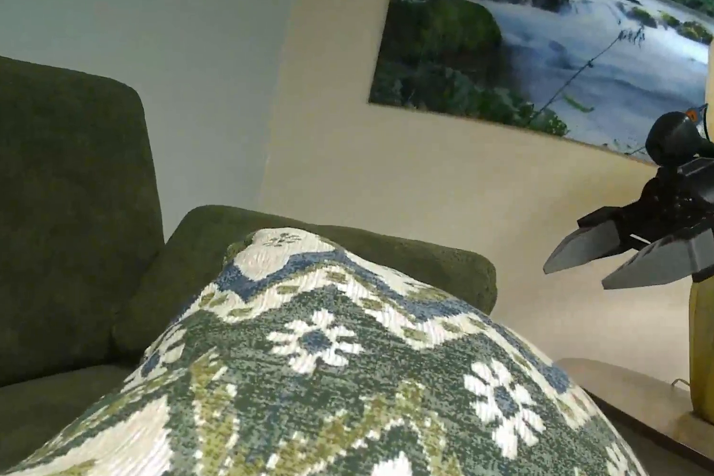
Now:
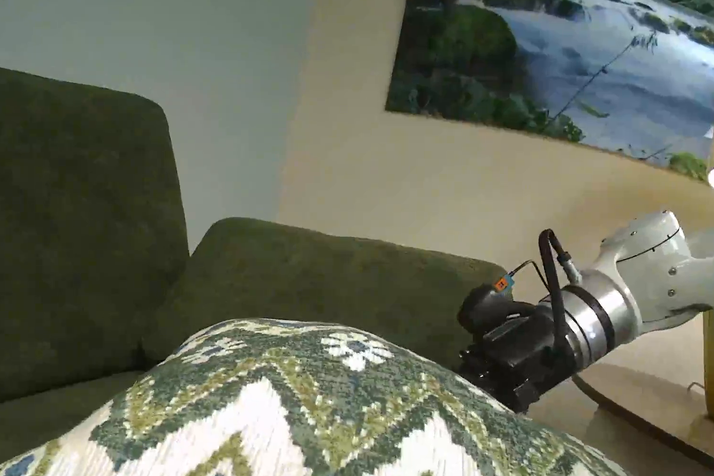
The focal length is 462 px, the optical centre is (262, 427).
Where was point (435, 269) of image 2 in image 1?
[417, 258]
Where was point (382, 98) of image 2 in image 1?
[365, 90]
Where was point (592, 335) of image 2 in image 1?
moved
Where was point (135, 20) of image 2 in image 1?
[115, 6]
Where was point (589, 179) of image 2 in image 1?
[573, 174]
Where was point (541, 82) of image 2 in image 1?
[527, 76]
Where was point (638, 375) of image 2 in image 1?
[623, 371]
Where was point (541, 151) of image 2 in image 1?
[525, 145]
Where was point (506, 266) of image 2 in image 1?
[491, 258]
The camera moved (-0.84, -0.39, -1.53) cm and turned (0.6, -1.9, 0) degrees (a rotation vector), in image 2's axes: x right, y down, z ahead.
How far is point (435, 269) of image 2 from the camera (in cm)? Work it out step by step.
Match in image 1: (417, 258)
Lens distortion: small
Without the rotation = (417, 258) rotated by (-0.6, 1.9, 0) degrees = (434, 262)
Shift in y = 262 - 269 = -7 px, too small to triangulate
Estimated depth ≈ 57.7 cm
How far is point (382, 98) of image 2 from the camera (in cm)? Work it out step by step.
Match in image 1: (365, 90)
Lens distortion: too large to triangulate
Estimated depth ≈ 139.8 cm
